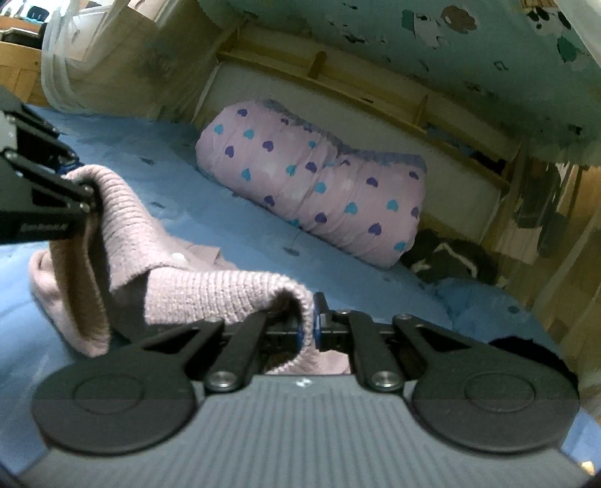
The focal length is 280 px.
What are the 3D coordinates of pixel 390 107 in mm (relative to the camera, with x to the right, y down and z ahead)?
(463, -659, 1353)

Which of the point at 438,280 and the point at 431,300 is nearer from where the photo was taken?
the point at 431,300

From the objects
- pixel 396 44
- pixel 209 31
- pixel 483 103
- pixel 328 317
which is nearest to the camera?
pixel 328 317

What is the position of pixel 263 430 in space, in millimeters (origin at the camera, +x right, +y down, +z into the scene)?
(-7, 37, 41)

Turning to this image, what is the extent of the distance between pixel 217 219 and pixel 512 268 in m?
1.204

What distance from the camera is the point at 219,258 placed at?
48.6cm

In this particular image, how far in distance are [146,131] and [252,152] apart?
707 mm

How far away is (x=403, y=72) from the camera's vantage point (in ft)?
3.799

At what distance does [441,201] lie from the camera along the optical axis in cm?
137.8

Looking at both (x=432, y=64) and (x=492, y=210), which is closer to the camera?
(x=432, y=64)

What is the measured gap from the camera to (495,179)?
119.9 cm

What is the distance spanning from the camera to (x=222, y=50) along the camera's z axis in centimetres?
141.7

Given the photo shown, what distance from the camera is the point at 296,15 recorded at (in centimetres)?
103.3

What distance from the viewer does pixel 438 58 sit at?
81.1 centimetres

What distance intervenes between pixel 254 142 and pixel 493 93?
977mm

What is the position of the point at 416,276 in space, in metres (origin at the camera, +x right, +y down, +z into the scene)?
(0.471, 0.198, 1.101)

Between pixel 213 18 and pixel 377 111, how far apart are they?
41.63 inches

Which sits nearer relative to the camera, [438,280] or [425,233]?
[438,280]

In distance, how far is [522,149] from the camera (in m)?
1.111

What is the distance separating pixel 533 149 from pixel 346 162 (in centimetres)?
105.5

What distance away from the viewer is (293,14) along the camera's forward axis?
103.1cm

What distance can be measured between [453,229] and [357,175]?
810 mm

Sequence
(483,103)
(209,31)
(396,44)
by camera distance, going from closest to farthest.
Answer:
(396,44) < (483,103) < (209,31)
